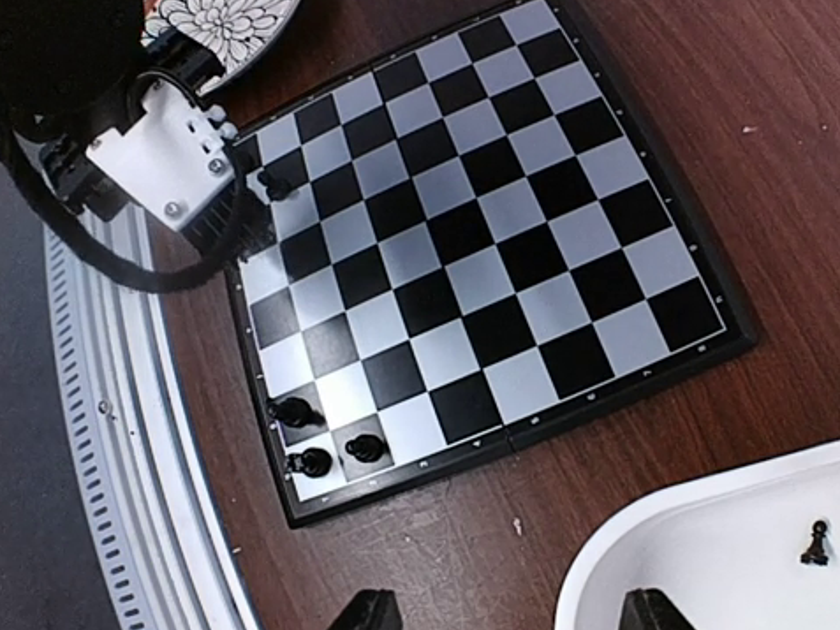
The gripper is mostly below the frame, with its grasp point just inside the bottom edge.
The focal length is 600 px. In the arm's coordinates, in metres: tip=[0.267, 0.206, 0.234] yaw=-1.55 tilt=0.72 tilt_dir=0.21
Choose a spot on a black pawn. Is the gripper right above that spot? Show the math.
Black pawn: pixel (293, 412)
Where the gripper would land: (579, 522)
Gap right in the picture ≈ -0.160 m
Gap up in the picture ≈ 0.061 m
Picture right, in the arm's axes = (cos(yaw), sin(yaw)) = (cos(-1.55), sin(-1.55)) = (0.021, -1.000)
Picture up, in the arm's axes = (-sin(yaw), cos(yaw)) = (1.000, 0.021)
Move = gap right · picture right + gap up · picture up = -0.160 · (0.021, -1.000) + 0.061 · (1.000, 0.021) = (0.058, 0.161) m
Goal = tip + move = (0.267, 0.206) + (0.058, 0.161) = (0.325, 0.367) m
Distance to move = √(0.058² + 0.161²) = 0.171 m
Lined up (within 0.02 m)? 0.171 ≥ 0.02, so no
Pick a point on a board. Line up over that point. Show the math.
Board: pixel (493, 268)
Where the gripper would land: (579, 522)
Gap right in the picture ≈ -0.040 m
Gap up in the picture ≈ 0.139 m
Picture right, in the arm's axes = (cos(yaw), sin(yaw)) = (cos(-1.55), sin(-1.55)) = (0.021, -1.000)
Picture up, in the arm's axes = (-sin(yaw), cos(yaw)) = (1.000, 0.021)
Move = gap right · picture right + gap up · picture up = -0.040 · (0.021, -1.000) + 0.139 · (1.000, 0.021) = (0.138, 0.043) m
Goal = tip + move = (0.267, 0.206) + (0.138, 0.043) = (0.405, 0.249) m
Distance to move = √(0.138² + 0.043²) = 0.145 m
Already lined up (within 0.02 m)? 0.145 ≥ 0.02, so no
